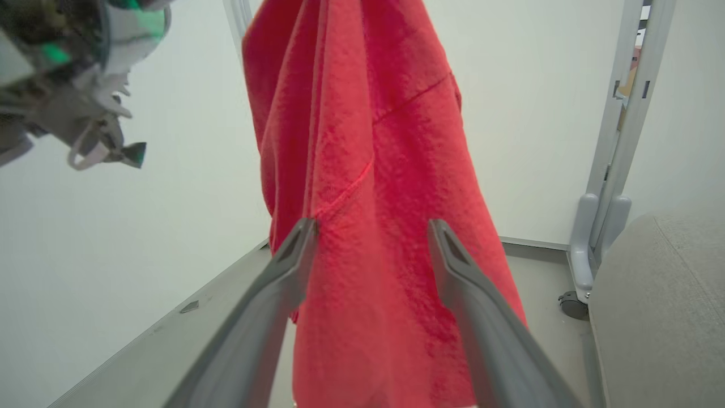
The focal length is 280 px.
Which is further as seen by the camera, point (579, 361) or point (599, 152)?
point (599, 152)

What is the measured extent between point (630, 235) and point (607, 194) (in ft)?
0.910

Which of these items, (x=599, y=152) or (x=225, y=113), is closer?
(x=599, y=152)

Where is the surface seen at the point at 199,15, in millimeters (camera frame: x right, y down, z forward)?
(-414, -484, 696)

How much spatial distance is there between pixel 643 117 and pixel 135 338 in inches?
49.39

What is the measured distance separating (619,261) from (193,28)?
1.033 meters

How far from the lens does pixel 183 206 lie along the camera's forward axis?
2.363ft

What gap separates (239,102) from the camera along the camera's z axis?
831 mm

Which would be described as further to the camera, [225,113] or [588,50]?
[225,113]

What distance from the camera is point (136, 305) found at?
2.113ft

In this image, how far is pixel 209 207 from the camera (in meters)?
0.787

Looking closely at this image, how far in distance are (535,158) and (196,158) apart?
0.882 metres

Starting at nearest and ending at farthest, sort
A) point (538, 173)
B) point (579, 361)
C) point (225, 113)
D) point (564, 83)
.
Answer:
point (579, 361) < point (564, 83) < point (538, 173) < point (225, 113)

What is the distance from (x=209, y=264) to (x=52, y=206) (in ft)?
1.244

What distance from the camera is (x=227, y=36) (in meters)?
0.770

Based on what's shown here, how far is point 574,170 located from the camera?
2.196ft

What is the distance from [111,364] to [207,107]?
72.0cm

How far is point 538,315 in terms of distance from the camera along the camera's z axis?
651 mm

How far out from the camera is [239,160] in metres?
0.855

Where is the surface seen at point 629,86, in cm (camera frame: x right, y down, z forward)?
(56.8, -24.6, 55.9)

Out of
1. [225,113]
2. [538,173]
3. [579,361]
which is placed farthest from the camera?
[225,113]

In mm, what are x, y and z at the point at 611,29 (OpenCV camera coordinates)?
(508, -353, 532)

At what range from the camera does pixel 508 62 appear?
63.5 centimetres
